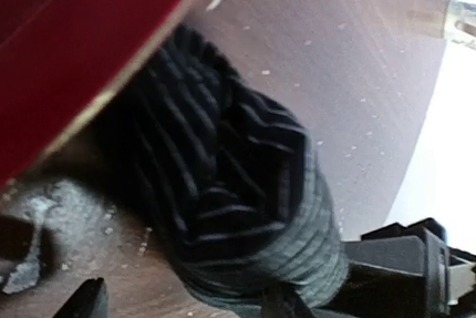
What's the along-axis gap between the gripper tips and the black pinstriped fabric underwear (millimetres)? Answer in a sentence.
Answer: To be level with the black pinstriped fabric underwear, the gripper must still advance 6 millimeters.
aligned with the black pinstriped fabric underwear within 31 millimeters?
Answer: nope
